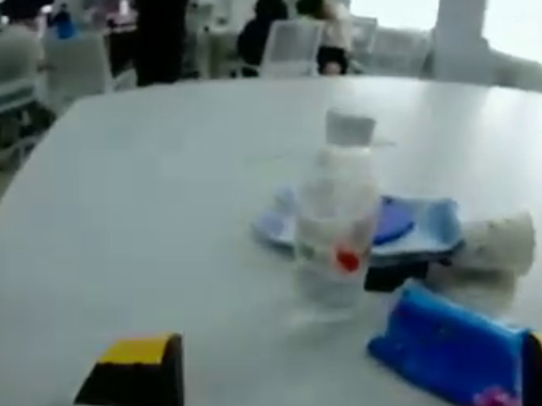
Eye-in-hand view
am i right that the dark blue disc at pixel x=408, y=220 is further from camera than the paper cup at pixel x=496, y=239
[1] Yes
[2] No
[1]
depth of the blue tissue packet at pixel x=451, y=355
[1] 111 mm
[2] 210 mm
[3] 31 mm
[4] 59 mm
[2]
Camera-to-point at x=279, y=64 range?
[1] 1347 mm
[2] 2156 mm
[3] 841 mm
[2]
Which has the larger depth value, the point at x=249, y=177 or the white table at pixel x=145, y=220?
[1] the white table at pixel x=145, y=220
[2] the point at x=249, y=177
[2]
If you measured straight from the paper cup at pixel x=496, y=239 to the point at x=120, y=75 with a ruler, what would you get?
[1] 1097 mm
[2] 2383 mm
[3] 505 mm
[2]
How far does the point at x=466, y=124 lie from the point of view of this shot?
[1] 1276 mm
[2] 3729 mm
[3] 2181 mm
[4] 746 mm
[4]
